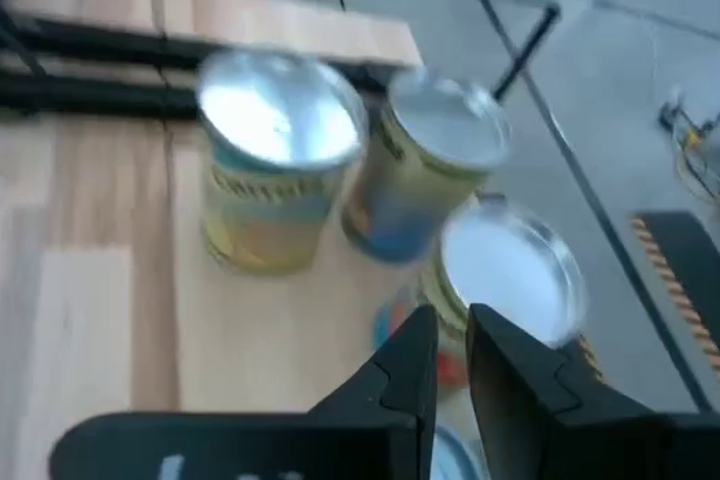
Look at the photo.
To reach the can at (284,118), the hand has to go left.
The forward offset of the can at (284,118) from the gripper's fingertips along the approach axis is 9.2 centimetres.
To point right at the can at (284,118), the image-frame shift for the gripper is up.
